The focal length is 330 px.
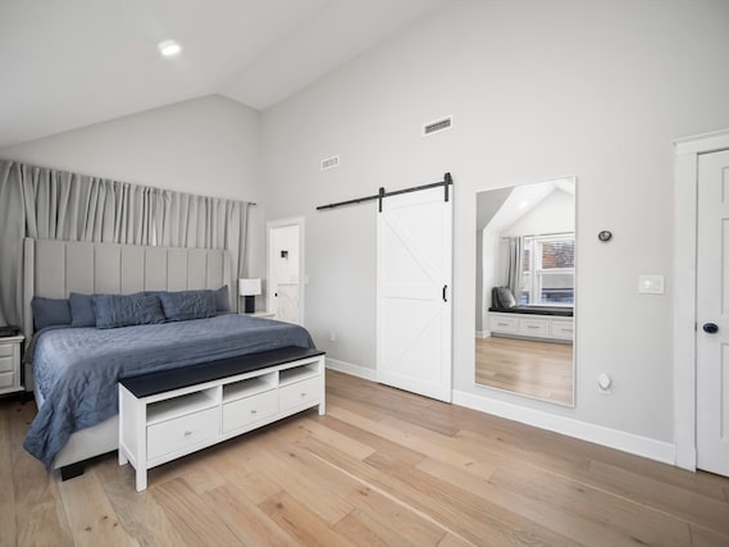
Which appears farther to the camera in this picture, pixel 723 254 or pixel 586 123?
pixel 586 123

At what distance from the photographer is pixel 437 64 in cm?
334

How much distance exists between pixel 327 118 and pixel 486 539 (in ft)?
14.6

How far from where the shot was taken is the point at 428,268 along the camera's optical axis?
3.38m

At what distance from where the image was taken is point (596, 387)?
8.31 ft

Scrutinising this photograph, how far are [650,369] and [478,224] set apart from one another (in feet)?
5.26

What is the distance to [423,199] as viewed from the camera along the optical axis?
11.2 ft

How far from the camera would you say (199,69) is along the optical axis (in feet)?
10.6

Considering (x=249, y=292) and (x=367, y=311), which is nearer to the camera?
(x=367, y=311)

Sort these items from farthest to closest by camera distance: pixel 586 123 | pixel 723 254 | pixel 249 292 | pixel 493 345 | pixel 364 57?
pixel 249 292 > pixel 364 57 > pixel 493 345 > pixel 586 123 > pixel 723 254

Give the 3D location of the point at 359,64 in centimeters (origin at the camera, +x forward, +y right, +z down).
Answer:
(400, -7, -253)

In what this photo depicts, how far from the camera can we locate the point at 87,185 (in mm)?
3616

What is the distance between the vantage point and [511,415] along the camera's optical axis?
2869 mm

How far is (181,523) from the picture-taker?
1584mm

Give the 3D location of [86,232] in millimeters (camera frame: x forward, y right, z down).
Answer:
(3593, -3148, -464)

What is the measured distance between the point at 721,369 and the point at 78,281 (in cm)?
548

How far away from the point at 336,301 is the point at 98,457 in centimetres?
273

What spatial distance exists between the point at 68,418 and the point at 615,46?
14.1 feet

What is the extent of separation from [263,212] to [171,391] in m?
3.79

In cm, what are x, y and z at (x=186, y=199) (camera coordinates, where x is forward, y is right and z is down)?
(444, -246, -102)

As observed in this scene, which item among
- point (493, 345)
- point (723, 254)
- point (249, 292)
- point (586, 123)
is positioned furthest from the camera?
point (249, 292)

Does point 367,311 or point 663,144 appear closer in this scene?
point 663,144

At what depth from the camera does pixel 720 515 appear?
1.78 m
